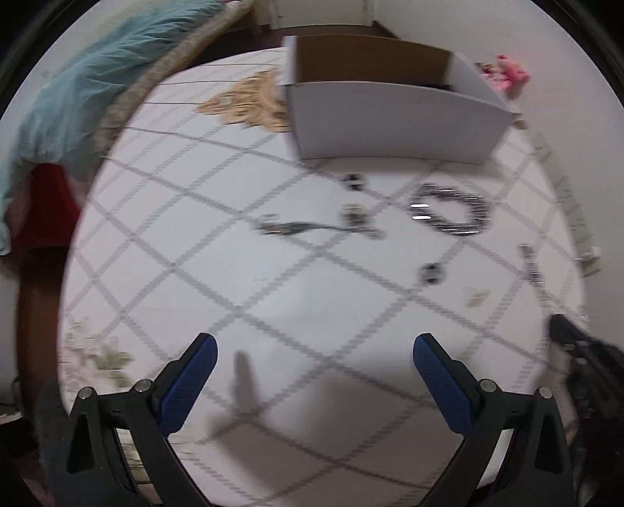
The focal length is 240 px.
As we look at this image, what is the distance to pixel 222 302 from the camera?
0.458 feet

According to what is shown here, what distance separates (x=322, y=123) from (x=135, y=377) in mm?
224

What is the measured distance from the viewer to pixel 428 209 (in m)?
0.15

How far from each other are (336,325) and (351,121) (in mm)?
134

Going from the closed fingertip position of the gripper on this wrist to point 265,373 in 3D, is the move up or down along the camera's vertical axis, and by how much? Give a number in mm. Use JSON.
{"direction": "down", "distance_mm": 27}

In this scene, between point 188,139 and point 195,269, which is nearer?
point 195,269

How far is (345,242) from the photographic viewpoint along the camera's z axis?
0.489 ft

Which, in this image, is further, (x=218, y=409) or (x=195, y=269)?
(x=195, y=269)

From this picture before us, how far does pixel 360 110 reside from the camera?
131mm

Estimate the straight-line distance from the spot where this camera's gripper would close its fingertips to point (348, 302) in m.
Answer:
0.02

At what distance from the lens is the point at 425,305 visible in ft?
0.44

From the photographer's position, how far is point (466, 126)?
0.13 m

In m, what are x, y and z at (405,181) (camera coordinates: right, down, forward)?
(0.068, -0.063, 0.163)

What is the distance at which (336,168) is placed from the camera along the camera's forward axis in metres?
0.17

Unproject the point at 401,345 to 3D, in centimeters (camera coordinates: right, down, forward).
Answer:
(5.0, 4.6, 12.6)

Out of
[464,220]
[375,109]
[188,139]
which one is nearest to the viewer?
[375,109]

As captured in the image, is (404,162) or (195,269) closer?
(195,269)

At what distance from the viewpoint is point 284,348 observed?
12.9 cm

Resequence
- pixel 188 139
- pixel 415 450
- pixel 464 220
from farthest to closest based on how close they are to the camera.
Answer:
1. pixel 188 139
2. pixel 464 220
3. pixel 415 450

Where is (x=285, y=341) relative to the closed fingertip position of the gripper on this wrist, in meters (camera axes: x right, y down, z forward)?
(-0.016, 0.008, 0.000)

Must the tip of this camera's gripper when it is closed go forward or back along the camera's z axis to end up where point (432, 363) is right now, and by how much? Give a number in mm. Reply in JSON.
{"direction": "back", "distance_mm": 45}

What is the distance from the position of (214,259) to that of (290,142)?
0.11 m

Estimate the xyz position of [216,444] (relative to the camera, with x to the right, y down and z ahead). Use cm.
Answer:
(-6.1, 11.2, 10.9)

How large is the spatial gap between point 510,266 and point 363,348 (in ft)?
0.43

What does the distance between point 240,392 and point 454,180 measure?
21.8 centimetres

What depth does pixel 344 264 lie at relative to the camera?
0.14 m

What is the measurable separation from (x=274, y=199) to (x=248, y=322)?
0.09 meters
